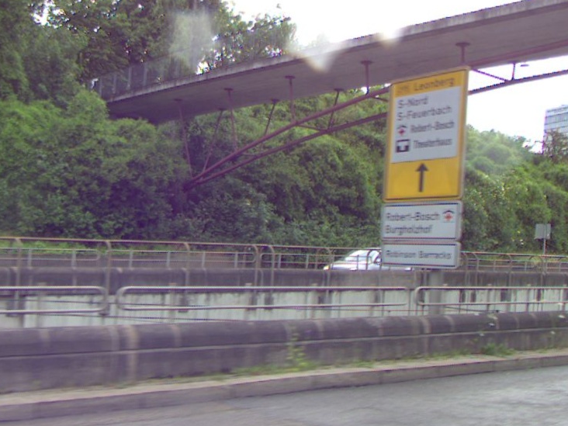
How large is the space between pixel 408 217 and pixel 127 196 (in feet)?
60.5

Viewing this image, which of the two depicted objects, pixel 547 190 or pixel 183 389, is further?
pixel 547 190

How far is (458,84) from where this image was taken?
41.7ft

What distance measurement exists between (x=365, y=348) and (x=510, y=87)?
181 inches

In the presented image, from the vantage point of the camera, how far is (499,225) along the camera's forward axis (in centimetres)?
4931

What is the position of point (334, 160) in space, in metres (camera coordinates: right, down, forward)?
(2.27, -2.46, 38.72)

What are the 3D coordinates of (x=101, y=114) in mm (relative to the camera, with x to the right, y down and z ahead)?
(-7262, -3782, 29784)

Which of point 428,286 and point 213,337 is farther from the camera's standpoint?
point 428,286

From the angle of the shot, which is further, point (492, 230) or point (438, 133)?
point (492, 230)

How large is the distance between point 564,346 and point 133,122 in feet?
68.7

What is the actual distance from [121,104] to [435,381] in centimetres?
2840

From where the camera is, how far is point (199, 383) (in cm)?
838

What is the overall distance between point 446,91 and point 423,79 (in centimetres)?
51

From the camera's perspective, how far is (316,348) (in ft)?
34.0

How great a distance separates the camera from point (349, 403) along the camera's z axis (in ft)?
27.0

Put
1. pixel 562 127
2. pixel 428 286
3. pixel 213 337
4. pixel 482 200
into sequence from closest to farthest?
pixel 213 337 < pixel 428 286 < pixel 482 200 < pixel 562 127

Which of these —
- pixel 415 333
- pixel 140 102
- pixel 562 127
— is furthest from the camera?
pixel 562 127

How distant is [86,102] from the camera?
29756 millimetres

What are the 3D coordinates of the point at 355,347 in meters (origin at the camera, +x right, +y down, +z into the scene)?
(0.94, 1.78, 10.80)

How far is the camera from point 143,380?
8.09 metres

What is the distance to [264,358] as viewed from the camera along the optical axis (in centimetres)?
956

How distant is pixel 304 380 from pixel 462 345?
3993 mm

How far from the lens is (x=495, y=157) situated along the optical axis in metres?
56.9
